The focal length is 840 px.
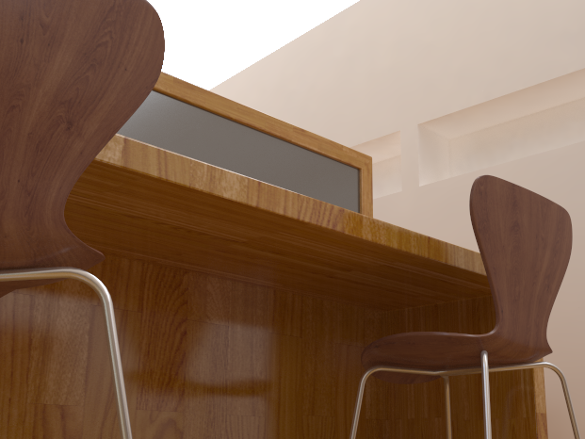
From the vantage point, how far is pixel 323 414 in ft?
6.65

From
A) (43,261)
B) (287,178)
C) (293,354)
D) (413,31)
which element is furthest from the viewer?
(413,31)

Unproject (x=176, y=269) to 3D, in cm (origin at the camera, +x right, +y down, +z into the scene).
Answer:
(-25, 11, 180)

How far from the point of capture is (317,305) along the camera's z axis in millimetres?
2090

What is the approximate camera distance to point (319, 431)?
2006 millimetres

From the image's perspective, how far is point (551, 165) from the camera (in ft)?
9.37

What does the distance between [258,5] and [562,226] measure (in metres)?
3.01

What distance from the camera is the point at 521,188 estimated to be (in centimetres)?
164

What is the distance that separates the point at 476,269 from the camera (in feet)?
5.93

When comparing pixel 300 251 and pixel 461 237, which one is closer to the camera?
pixel 300 251

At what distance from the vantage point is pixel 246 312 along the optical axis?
191cm

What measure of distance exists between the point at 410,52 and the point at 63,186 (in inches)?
107

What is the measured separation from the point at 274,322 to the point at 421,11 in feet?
6.29

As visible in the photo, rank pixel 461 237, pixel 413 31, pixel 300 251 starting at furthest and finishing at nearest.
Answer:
pixel 413 31
pixel 461 237
pixel 300 251

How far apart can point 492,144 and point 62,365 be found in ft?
7.26

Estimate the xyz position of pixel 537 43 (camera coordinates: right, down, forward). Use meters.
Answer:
(0.88, -0.63, 3.00)

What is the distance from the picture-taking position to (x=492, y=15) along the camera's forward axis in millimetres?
3177

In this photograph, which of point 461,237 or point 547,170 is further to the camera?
point 461,237

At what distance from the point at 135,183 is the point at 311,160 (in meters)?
1.04

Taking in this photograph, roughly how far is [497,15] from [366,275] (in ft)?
5.59

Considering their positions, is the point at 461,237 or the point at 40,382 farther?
the point at 461,237

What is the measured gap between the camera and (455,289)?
1975mm

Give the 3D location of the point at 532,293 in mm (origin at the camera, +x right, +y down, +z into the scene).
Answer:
(479, 147, 1646)
